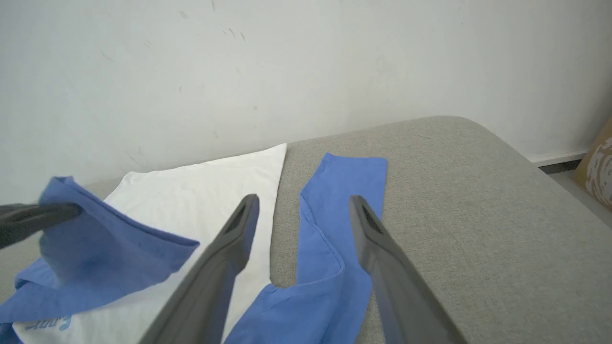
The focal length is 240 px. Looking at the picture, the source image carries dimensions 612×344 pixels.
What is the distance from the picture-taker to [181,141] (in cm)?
63.3

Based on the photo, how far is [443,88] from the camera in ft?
1.83

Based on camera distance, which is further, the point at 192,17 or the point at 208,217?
the point at 192,17

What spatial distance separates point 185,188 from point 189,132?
0.25 m

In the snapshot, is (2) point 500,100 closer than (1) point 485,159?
No

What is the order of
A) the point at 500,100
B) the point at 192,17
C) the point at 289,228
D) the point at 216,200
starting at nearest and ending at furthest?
the point at 289,228
the point at 216,200
the point at 192,17
the point at 500,100

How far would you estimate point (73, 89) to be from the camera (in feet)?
1.74

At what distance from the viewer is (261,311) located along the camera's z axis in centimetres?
22.2

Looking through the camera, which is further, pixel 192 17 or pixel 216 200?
pixel 192 17

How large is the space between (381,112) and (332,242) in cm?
43.2

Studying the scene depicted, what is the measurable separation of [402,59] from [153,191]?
579 mm

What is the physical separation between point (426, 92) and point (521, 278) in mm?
468

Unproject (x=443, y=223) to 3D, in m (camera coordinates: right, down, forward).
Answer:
(0.161, 0.060, 0.270)

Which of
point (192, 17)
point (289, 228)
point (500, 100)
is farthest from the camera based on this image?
point (500, 100)

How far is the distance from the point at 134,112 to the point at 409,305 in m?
0.70

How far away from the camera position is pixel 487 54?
51.1cm

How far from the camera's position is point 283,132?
622 millimetres

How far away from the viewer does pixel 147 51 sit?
1.589 ft

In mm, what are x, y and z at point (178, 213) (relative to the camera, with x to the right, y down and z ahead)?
(-197, 65, 367)

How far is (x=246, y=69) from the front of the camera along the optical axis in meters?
0.52

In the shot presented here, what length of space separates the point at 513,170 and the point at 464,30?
0.34m

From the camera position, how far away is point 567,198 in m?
0.27

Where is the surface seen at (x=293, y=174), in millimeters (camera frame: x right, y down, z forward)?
(-19, 3, 393)
